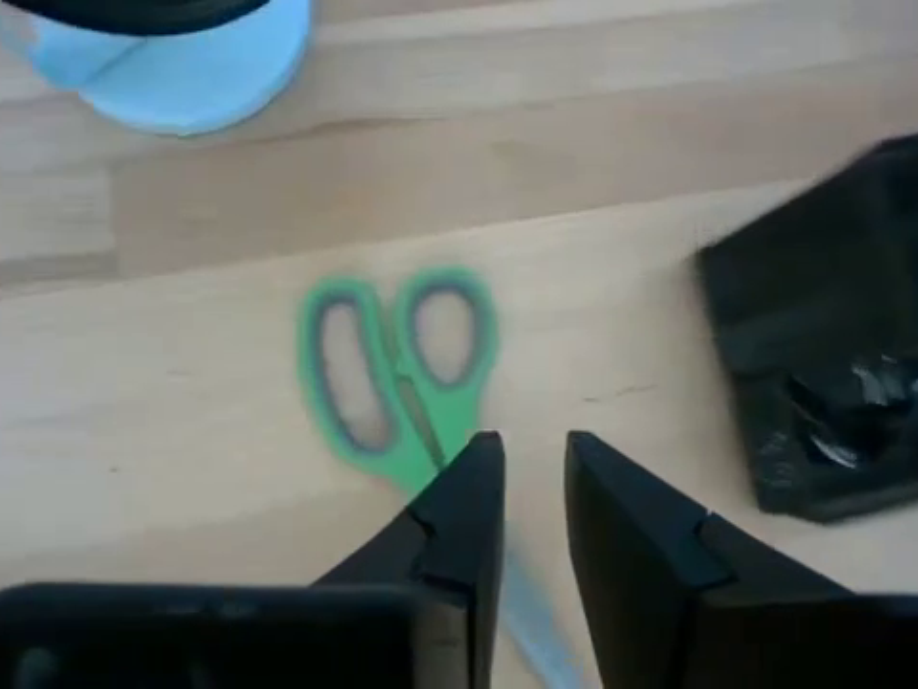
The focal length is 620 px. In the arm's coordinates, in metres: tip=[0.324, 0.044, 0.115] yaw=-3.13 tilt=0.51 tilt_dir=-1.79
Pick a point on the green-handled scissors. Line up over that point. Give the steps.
Green-handled scissors: at (404, 462)
Where the gripper would land: (446, 451)
Offset right in the image ≈ -0.016 m
Offset up in the image ≈ -0.004 m
Image right, in the arm's axes = (cos(yaw), sin(yaw)) = (cos(-3.13), sin(-3.13)) = (-1.000, -0.012)
Image up, in the arm's axes = (-sin(yaw), cos(yaw)) = (0.012, -1.000)
Move = offset right * image right + offset up * image up = -0.016 * (-1.000, -0.012) + (-0.004) * (0.012, -1.000) = (0.016, 0.004) m
Goal = tip + move = (0.324, 0.044) + (0.016, 0.004) = (0.340, 0.048) m
Length of the move = sqrt(0.016^2 + 0.004^2) = 0.016 m
Lined up to begin with (within 0.02 m)? 0.016 < 0.02, so yes
